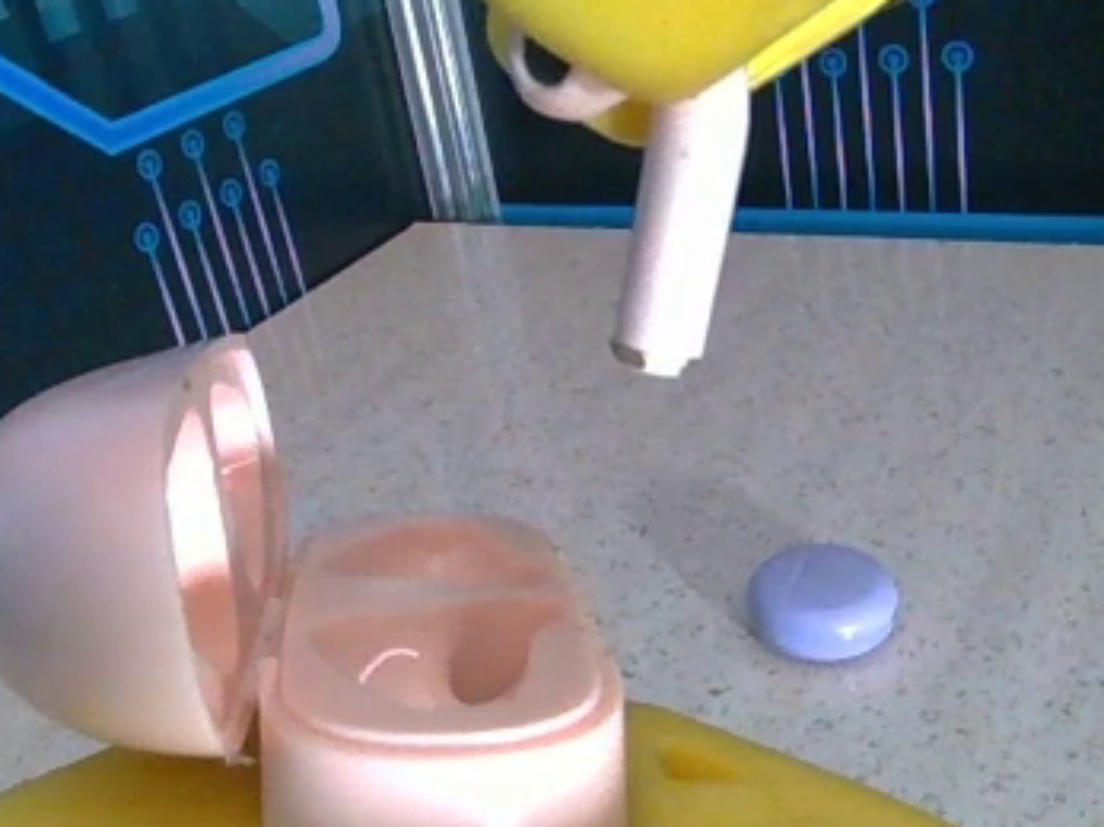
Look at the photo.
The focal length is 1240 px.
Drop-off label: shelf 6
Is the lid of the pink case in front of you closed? No, it's open.
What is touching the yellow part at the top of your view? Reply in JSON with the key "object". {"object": "white wireless earbud"}
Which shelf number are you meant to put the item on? The item should go on shelf 6.
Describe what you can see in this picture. A white earbud hangs from a yellow part above a speckled pale surface, with an open pale pink charging case and a small round lilac object below, and dark walls with blue circuit-like patterns behind.
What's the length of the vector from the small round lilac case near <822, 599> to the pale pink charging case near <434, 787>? 0.382 metres
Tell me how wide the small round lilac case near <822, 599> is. 0.051 metres
